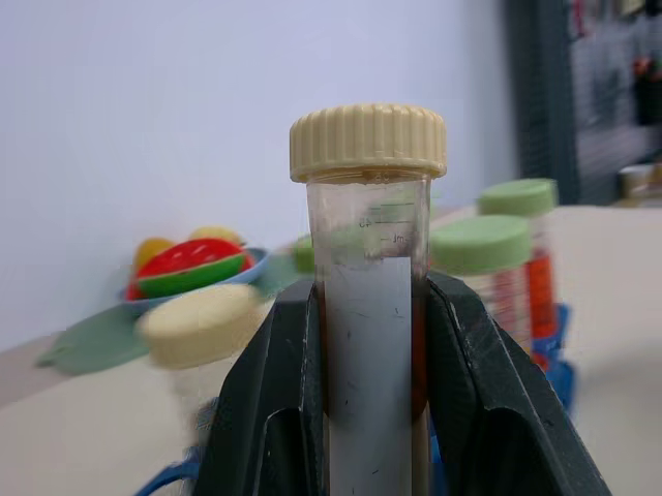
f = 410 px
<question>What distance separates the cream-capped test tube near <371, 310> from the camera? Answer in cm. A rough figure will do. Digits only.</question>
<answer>8</answer>
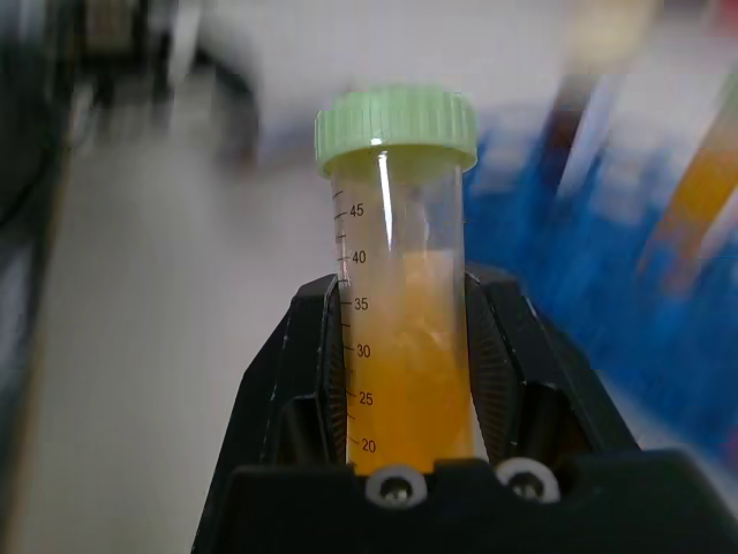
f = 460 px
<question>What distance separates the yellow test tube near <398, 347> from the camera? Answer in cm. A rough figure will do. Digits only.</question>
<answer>9</answer>
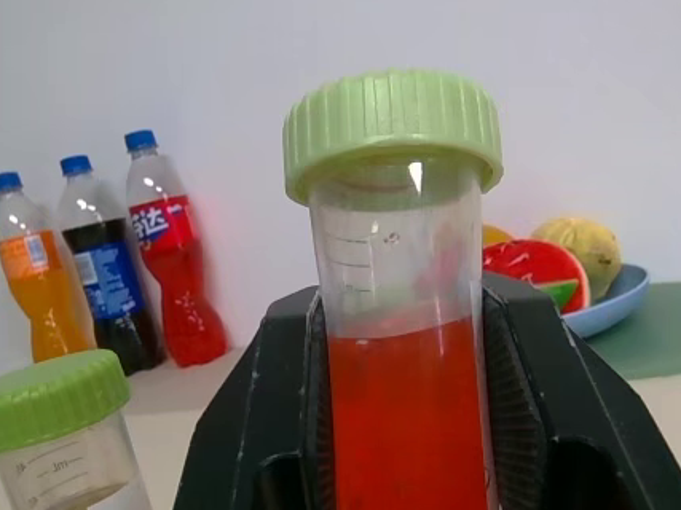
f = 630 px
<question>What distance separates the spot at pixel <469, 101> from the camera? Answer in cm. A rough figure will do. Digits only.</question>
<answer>8</answer>
